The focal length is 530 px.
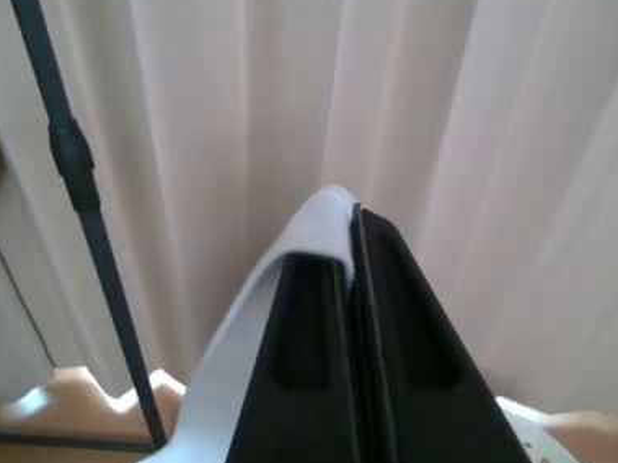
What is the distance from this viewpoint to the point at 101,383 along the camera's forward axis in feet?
3.865

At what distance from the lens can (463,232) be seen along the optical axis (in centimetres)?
86.3

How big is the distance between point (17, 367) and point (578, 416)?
1288 mm

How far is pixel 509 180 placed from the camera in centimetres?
78.6

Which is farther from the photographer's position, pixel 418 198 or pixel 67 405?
pixel 67 405

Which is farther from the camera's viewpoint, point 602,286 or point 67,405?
point 67,405

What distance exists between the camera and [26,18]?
42.2 centimetres

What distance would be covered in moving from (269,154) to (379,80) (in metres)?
0.207

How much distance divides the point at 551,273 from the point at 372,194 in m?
0.356

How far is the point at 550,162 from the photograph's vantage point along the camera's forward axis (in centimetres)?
76.1

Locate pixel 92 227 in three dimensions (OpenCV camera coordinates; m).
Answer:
(-0.230, -0.004, 0.559)

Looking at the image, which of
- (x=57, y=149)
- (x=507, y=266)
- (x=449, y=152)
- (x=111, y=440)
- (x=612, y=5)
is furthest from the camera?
(x=111, y=440)

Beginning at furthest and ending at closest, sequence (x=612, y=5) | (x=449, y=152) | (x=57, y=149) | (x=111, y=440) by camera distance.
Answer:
(x=111, y=440) → (x=449, y=152) → (x=612, y=5) → (x=57, y=149)

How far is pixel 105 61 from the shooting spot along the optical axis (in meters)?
0.706

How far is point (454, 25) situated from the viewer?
63.8 centimetres

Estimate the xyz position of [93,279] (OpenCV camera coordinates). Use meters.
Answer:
(-0.391, 0.088, 0.956)

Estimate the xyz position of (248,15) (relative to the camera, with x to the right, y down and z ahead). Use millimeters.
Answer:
(-77, -278, 686)

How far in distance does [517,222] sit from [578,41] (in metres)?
0.294

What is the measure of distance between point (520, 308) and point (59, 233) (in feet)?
2.723

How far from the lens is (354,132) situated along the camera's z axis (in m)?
0.756

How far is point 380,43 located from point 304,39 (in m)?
0.096

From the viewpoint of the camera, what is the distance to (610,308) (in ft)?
3.170

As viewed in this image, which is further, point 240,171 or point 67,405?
point 67,405
